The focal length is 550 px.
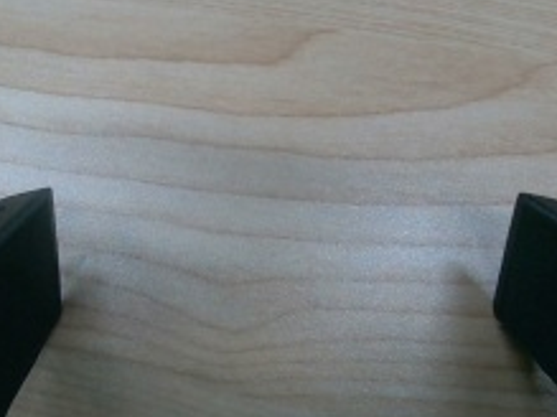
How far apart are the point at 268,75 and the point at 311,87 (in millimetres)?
10

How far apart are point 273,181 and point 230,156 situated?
0.43 inches

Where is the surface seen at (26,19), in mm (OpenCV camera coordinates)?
(-62, -47, 129)

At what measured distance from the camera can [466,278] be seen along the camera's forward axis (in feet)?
0.367

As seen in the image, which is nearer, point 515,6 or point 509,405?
point 509,405

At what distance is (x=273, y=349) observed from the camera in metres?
0.102

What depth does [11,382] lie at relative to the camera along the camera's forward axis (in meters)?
0.071

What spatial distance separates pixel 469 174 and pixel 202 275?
61 mm

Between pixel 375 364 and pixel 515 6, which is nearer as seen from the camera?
pixel 375 364

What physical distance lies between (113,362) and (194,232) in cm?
2.9

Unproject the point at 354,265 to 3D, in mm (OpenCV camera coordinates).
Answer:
(15, 11, 111)

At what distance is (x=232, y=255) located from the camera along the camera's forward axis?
4.28 inches

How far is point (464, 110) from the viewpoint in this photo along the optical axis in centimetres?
13.0

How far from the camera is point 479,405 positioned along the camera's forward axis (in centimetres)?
10.2

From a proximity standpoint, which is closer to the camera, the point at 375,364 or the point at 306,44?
the point at 375,364

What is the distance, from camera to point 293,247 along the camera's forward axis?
0.111 m

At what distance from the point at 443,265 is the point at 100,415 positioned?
7.0 centimetres

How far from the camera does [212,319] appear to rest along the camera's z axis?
4.05 inches

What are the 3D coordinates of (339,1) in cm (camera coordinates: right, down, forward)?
(1.5, -5.2, 14.1)

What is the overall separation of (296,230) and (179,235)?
0.024 meters

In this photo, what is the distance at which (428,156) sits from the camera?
12.3cm
